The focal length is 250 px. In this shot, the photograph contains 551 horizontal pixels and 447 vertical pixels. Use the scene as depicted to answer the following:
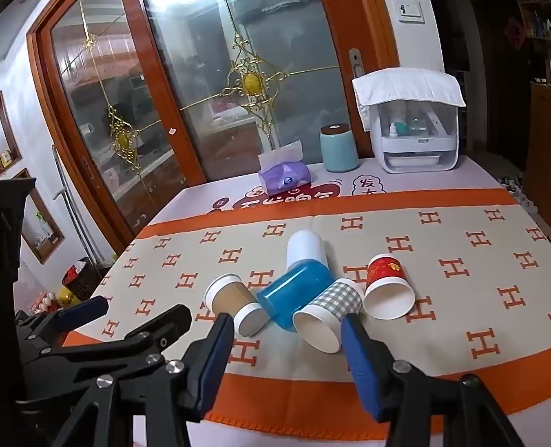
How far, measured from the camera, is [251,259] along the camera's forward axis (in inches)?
19.99

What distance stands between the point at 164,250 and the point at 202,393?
641 millimetres

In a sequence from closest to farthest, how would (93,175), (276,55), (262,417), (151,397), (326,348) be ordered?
1. (151,397)
2. (262,417)
3. (326,348)
4. (276,55)
5. (93,175)

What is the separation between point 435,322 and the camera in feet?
0.909

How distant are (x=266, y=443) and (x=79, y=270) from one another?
5.175ft

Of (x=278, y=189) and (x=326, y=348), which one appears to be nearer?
(x=326, y=348)

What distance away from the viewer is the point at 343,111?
77.9cm

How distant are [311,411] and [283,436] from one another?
0.156 feet

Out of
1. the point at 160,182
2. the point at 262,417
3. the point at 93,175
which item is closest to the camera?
the point at 262,417

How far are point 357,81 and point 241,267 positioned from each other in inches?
21.43

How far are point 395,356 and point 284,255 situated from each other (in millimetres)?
289

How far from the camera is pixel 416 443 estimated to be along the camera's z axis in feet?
0.125

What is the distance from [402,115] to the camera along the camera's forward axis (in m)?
0.574

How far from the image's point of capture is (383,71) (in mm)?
532

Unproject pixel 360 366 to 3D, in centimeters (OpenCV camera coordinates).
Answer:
(3.4, 5.6, 8.3)

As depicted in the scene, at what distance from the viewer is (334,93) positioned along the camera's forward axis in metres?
0.748

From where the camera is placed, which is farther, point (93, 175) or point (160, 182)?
point (160, 182)

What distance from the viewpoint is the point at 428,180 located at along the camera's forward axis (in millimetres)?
590

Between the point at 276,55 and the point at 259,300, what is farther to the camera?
the point at 276,55

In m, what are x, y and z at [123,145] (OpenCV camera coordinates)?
(-0.733, -0.401, 1.010)

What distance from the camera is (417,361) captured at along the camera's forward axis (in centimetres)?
24.2

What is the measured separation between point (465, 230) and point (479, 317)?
0.211 m

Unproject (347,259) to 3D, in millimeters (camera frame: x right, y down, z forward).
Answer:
(129, 64, 431)
